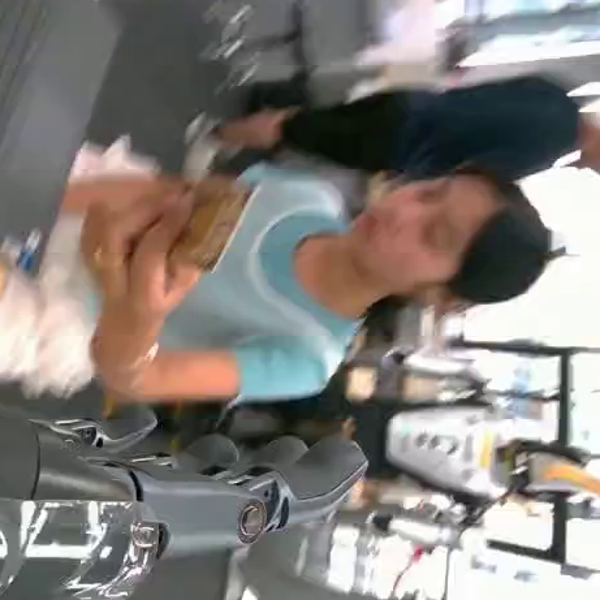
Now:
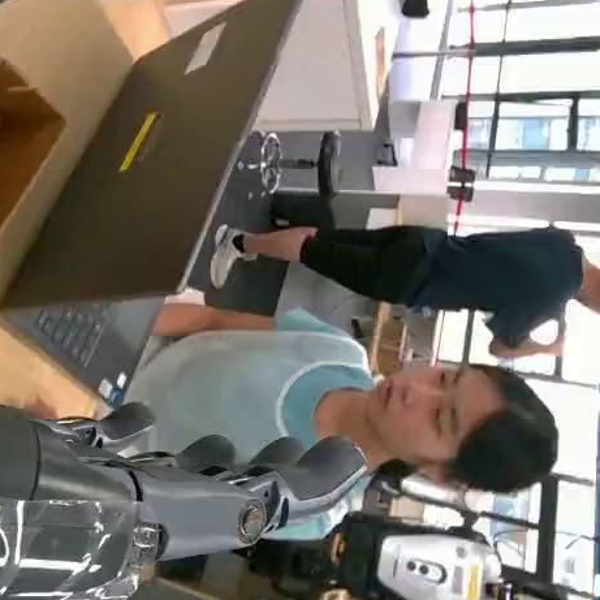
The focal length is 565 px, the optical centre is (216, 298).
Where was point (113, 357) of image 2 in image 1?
[17, 206]
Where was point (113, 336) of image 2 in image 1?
[10, 186]
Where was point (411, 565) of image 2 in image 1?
[421, 440]
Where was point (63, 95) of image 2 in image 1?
out of view
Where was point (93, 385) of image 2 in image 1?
out of view
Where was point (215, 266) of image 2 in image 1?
[191, 162]
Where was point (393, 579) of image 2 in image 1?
[403, 454]
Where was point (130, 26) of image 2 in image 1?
out of view
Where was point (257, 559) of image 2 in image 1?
hidden
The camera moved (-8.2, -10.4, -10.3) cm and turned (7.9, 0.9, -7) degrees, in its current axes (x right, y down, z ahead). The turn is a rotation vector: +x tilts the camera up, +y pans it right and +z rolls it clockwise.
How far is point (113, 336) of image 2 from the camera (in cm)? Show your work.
In image 1: (10, 186)
Lens distortion: small
Without the rotation = (10, 186) rotated by (-7.9, -0.9, 7) degrees = (15, 240)
Disparity in x = 15 − 113 = -98 px
Pixels from centre = 15 − 216 = -201 px
Depth = (focal length × move right − pixels from centre × move ahead) / disparity = (565 × (-8.2) − (-201) × (-10.3)) / (-98) = (-4633 − 2070.3) / (-98) = -6703.3 / (-98) = 68.4 cm
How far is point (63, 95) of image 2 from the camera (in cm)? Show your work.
In image 1: out of view, so can't triangulate
Depth ≈ 57.7 cm
